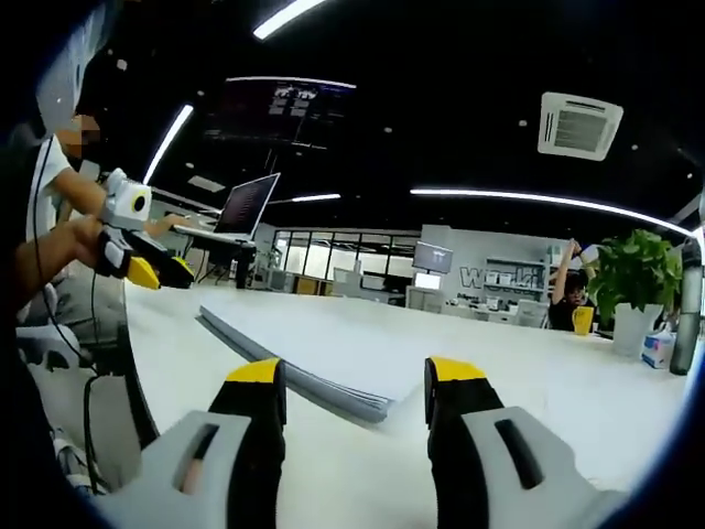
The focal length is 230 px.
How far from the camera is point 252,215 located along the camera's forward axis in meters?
0.67

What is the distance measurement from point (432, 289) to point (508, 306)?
103.14 inches

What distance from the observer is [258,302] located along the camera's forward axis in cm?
53.5

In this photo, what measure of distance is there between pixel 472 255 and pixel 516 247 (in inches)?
43.46

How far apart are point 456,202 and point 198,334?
4907 millimetres

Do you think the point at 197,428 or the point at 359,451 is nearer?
the point at 197,428

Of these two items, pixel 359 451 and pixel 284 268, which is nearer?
pixel 359 451

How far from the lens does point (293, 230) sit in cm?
573.8

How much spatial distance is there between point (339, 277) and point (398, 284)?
95.37 inches

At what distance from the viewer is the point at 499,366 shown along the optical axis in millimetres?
276

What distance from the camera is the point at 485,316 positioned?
2394mm

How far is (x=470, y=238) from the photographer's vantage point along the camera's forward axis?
491.5 cm

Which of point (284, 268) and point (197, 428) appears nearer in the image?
point (197, 428)

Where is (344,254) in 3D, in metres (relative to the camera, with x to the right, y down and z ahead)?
(-0.227, -0.173, 5.678)

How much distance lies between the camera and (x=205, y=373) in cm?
13.9

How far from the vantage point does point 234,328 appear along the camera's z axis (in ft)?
0.71

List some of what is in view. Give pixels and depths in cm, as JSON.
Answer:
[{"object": "open laptop", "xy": [237, 211], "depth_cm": 75.4}]

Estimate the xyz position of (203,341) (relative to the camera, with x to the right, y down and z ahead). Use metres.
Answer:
(-0.161, 0.086, 0.200)
